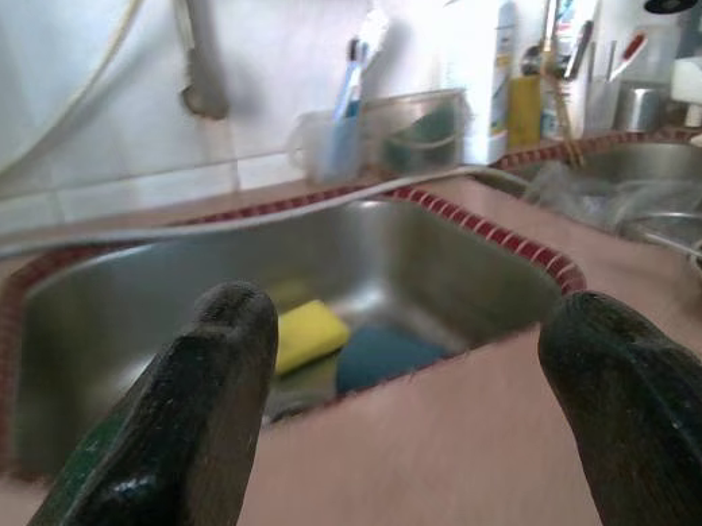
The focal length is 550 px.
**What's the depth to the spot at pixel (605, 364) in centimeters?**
7.8

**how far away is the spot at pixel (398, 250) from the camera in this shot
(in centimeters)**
62.5

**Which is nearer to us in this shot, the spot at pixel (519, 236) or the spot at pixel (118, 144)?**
spot at pixel (519, 236)

